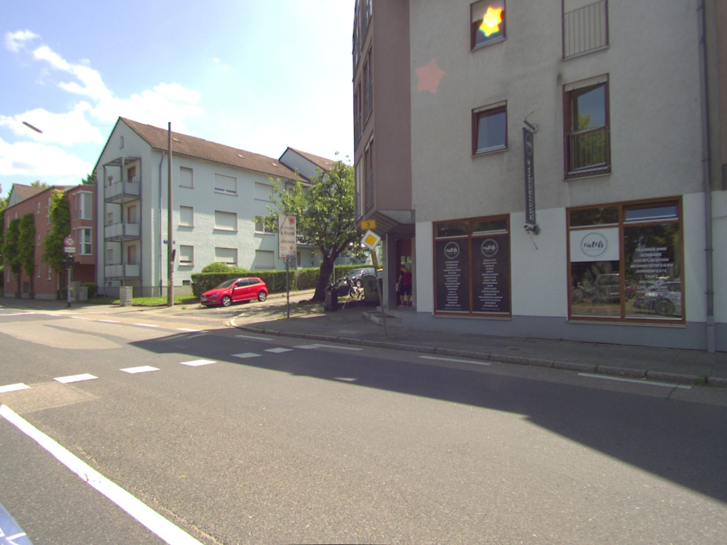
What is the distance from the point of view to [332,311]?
18873 mm

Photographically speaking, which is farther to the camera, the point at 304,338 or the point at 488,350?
the point at 304,338

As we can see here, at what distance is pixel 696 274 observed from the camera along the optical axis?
9419 millimetres

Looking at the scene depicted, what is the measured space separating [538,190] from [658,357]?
450 cm

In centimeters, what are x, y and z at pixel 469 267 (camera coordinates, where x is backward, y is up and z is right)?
(-1234, 13, 283)

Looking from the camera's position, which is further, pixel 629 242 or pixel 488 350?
pixel 629 242

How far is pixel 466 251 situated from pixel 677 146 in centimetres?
496

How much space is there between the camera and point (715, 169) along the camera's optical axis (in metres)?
9.27

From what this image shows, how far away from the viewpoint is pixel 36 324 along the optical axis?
15947 mm

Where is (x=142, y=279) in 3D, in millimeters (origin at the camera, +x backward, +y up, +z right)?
(-30469, -510, -15243)

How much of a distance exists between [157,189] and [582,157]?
2755 cm

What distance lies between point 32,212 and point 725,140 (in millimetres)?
48182

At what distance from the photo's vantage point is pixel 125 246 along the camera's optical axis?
3202cm

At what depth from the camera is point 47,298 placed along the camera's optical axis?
3673cm

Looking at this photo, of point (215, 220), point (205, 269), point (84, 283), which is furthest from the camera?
point (84, 283)

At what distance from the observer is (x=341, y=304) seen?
2000 centimetres

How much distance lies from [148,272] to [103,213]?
28.4 ft

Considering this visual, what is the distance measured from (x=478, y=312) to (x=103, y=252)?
29.1m

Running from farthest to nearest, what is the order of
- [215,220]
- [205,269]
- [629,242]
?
[215,220]
[205,269]
[629,242]

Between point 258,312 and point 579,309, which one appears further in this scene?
point 258,312

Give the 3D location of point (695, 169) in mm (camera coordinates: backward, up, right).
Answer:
(-9458, 2002, 6644)

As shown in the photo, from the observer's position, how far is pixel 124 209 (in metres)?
32.1

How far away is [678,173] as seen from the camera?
9.62 metres
